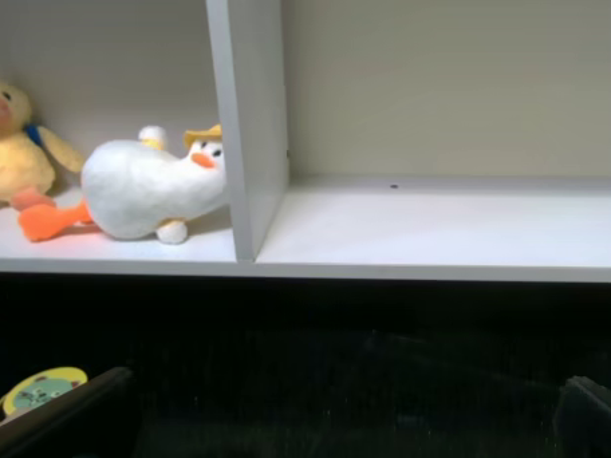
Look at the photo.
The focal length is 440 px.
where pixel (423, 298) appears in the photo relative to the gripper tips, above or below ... above
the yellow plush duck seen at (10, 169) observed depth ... 0.38 m
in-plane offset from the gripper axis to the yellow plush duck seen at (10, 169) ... left 0.30 m and down 0.05 m
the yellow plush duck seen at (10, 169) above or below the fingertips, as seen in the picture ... above
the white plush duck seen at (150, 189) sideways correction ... left 0.15 m
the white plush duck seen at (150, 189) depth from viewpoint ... 0.32 m
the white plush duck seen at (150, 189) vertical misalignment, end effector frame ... down 0.04 m
